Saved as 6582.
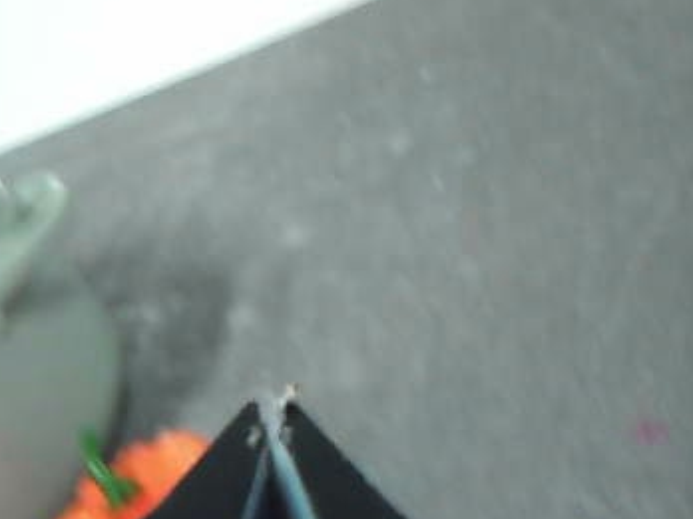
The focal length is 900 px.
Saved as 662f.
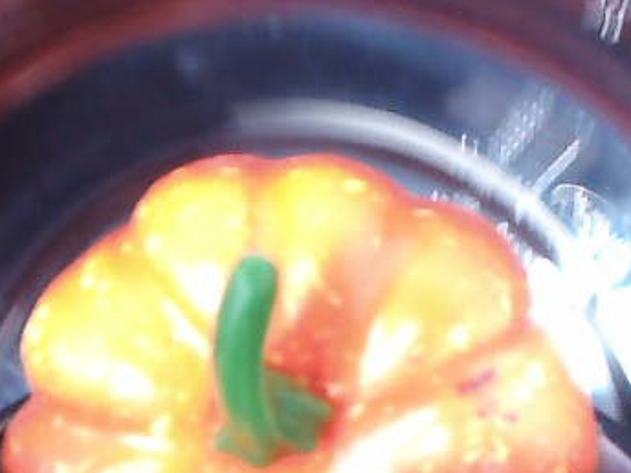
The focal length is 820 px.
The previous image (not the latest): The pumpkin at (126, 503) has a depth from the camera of 295 millimeters.
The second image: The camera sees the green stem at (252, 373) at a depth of 88 millimeters.
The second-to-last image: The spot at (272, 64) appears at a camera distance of 743 millimeters.
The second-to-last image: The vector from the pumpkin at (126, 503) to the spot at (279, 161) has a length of 330 millimeters.
